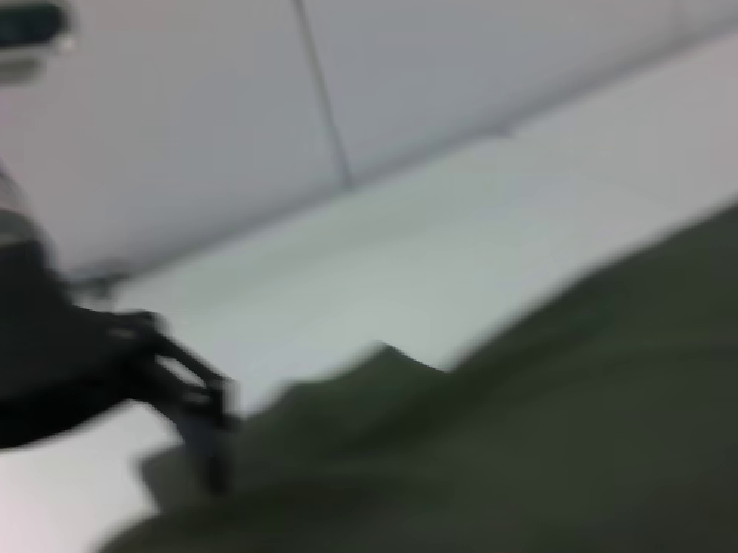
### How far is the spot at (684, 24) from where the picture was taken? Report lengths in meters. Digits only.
0.947

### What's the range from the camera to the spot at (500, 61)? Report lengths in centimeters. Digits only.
88.9

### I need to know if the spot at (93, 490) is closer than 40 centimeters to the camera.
No

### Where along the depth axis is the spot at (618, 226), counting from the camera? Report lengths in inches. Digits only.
26.6

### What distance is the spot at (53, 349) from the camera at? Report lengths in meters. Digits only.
0.320

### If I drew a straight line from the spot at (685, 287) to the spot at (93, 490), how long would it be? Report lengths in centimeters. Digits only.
39.6

